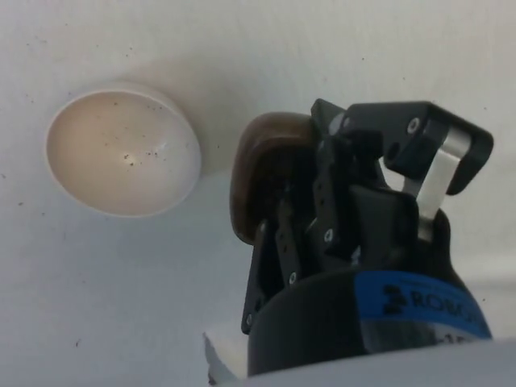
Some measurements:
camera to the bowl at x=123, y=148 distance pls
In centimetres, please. Around 43.8 centimetres.
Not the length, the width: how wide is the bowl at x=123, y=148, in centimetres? About 11.8 centimetres.
